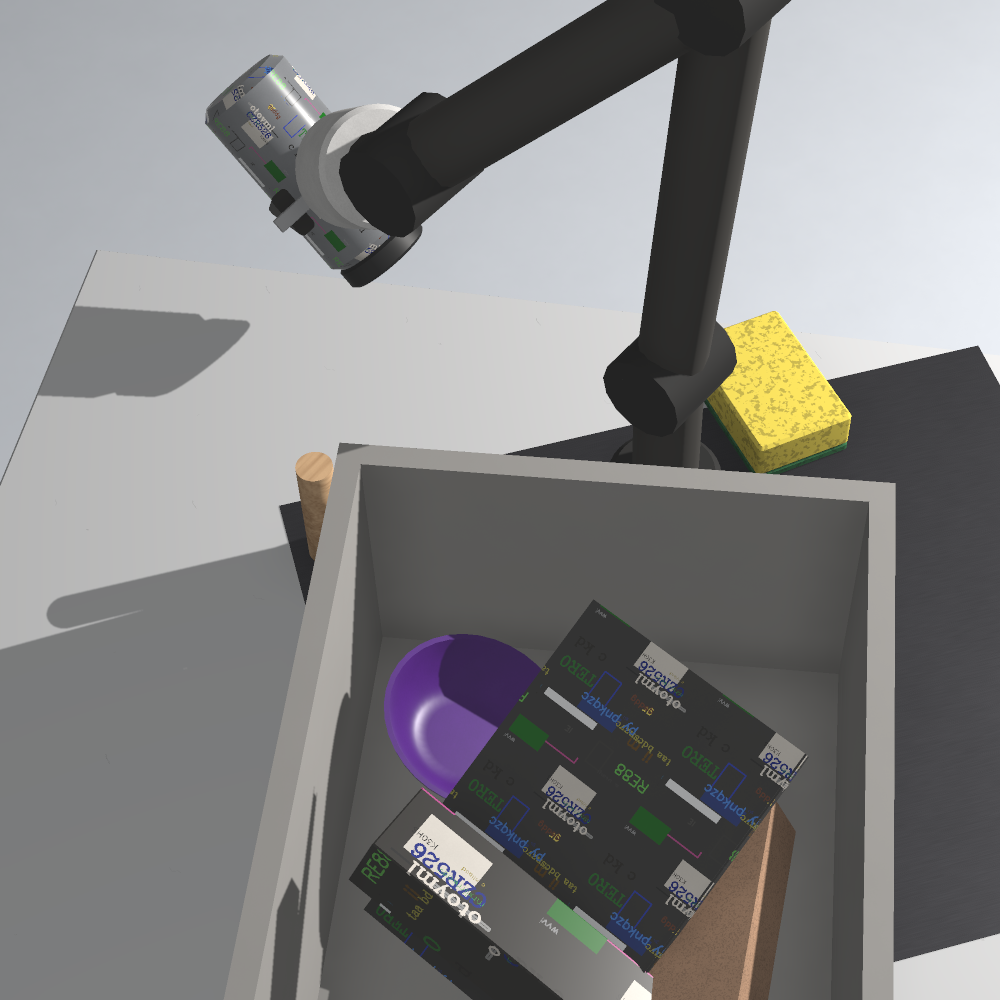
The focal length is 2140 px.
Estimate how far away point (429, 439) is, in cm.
138.3
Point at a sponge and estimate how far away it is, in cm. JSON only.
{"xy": [777, 400], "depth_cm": 135.2}
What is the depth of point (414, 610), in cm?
126.0
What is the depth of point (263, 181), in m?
1.34
